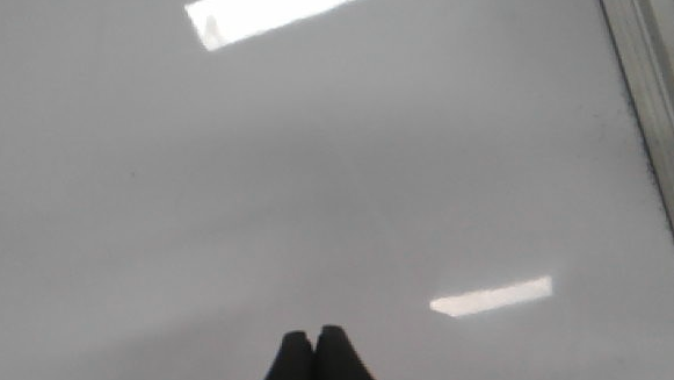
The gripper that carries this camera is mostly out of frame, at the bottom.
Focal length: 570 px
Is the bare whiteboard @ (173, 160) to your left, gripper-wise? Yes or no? Yes
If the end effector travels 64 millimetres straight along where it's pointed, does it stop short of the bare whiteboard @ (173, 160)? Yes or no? Yes
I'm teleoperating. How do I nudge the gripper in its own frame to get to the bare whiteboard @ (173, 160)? 48 millimetres left / 20 millimetres up / 93 millimetres forward
